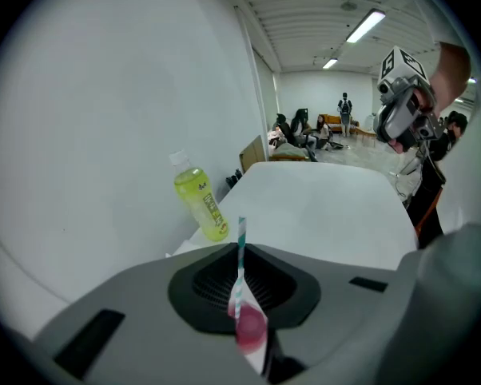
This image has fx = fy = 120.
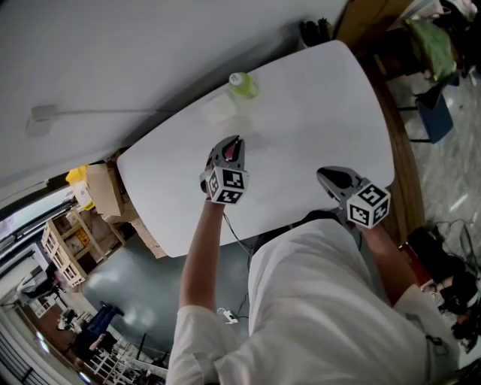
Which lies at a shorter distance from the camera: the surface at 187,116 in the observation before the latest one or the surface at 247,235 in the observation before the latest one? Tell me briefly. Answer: The surface at 247,235 in the observation before the latest one is nearer the lens.
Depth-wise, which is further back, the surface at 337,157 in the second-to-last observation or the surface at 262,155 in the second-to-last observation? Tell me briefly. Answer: That's the surface at 337,157 in the second-to-last observation.
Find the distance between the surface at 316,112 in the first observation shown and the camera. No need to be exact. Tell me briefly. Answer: 4.07 m.
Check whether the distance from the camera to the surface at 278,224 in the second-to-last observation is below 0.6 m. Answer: yes
